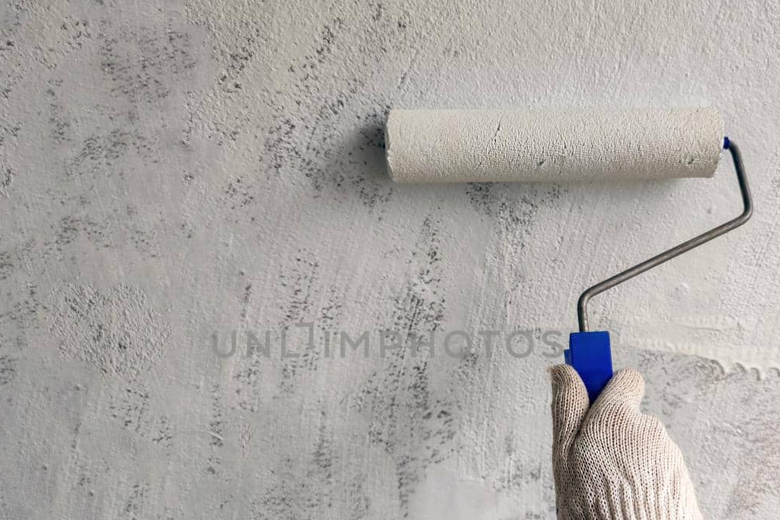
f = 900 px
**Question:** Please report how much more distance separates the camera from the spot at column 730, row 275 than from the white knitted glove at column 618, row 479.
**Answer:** 9.8 cm

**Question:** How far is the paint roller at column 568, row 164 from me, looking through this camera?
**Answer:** 61.5 cm

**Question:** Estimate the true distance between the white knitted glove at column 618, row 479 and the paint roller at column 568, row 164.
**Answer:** 21.6 cm

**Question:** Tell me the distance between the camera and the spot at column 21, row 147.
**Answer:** 63.7 cm

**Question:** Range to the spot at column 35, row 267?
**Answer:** 65.6 cm

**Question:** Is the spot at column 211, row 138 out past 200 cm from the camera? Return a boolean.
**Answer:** False

